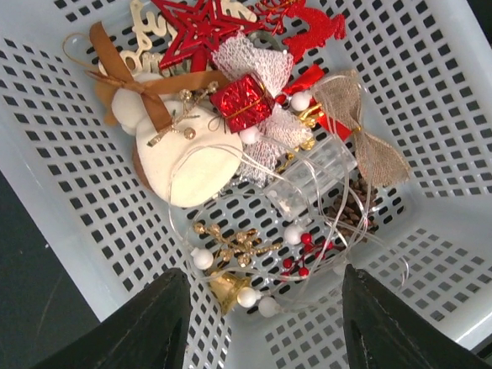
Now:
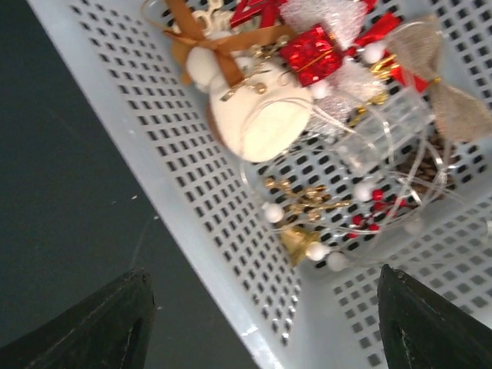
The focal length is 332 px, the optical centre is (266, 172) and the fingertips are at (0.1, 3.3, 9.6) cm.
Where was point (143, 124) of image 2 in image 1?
[54, 173]
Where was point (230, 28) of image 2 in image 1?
[159, 70]
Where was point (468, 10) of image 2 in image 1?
[384, 68]
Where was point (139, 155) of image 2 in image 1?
[47, 210]
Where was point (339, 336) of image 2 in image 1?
out of view
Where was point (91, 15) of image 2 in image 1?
out of view
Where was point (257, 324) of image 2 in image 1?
out of view
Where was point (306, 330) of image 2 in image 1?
out of view
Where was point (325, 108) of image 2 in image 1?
[255, 153]
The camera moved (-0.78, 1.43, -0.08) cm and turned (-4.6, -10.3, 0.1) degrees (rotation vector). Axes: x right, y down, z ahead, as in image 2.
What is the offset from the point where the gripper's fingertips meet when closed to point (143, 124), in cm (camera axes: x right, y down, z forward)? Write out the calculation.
In image 1: (54, 173)
Lens distortion: small
Without the rotation = (54, 173) rotated by (4.6, 10.3, -0.1) degrees = (130, 148)
Shift in y = 148 − 124 = 24 px
Pixels from centre = 148 − 172 = -24 px
Depth = (focal length × move down − pixels from centre × move ahead) / shift = (332 × 1.43 − (-24) × (-0.08)) / 24 = (474.76 − 1.92) / 24 = 472.84 / 24 = 19.7 cm
Right of the camera = (x − centre x) × depth / focal length = (143 − 266) × 19.7 / 332 = -7.3 cm
Down from the camera = (y − centre y) × depth / focal length = (124 − 172) × 19.7 / 332 = -2.8 cm
Offset = (right, down, depth) − fingertips = (-7.3, -2.8, 19.7) − (0.1, 3.3, 9.6) = (-7.4, -6.1, 10.1) cm
Between the fingers? no
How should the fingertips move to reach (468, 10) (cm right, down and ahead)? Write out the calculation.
In image 1: (384, 68)
Lens distortion: small, but there's too little parallax to triangulate reliably
Depth ≈ 23.2 cm
Right of the camera ≈ 14.4 cm
Down from the camera ≈ -11.5 cm
Offset = (right, down, depth) − fingertips = (14.4, -11.5, 23.2) − (0.1, 3.3, 9.6) = (14.3, -14.8, 13.6) cm
Between the fingers? no
